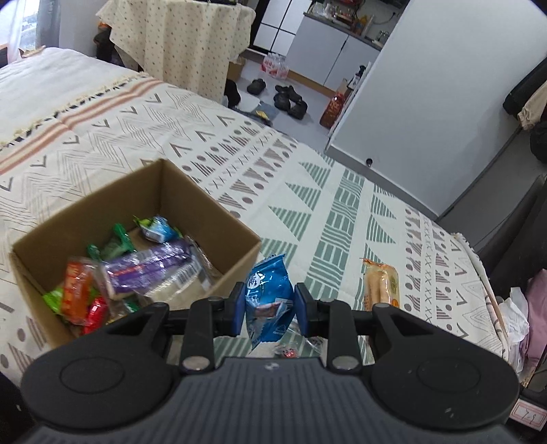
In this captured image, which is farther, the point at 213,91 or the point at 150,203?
the point at 213,91

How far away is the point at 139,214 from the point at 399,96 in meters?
1.416

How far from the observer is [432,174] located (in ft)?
4.322

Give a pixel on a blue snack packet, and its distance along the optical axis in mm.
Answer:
(270, 301), 131 mm

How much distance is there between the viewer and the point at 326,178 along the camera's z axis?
51.3cm

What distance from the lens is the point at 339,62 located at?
201.3 cm

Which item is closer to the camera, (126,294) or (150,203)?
(126,294)

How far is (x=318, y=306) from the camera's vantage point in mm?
104

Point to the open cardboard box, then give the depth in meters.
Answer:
[212,205], 0.244 meters

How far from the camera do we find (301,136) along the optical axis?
1.543 meters

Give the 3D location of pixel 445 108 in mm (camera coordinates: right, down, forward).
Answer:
(966, -655, 1046)

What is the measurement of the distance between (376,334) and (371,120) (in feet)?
4.868

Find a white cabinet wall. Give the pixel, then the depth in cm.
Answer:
(427, 102), 108.3 cm

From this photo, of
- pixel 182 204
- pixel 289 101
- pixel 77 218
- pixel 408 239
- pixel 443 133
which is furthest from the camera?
pixel 289 101

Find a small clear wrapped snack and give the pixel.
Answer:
(290, 350)

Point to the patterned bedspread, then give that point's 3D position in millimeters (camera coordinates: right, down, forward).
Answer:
[307, 191], at (70, -66, 472)

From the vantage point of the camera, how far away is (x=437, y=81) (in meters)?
0.977

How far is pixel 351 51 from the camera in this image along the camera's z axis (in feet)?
6.203

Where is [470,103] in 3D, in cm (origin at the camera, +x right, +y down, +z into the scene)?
(110.0, -67.7, 94.4)

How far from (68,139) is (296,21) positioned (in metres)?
2.949

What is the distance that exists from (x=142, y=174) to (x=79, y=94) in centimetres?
49.0

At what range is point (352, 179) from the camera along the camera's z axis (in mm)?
543
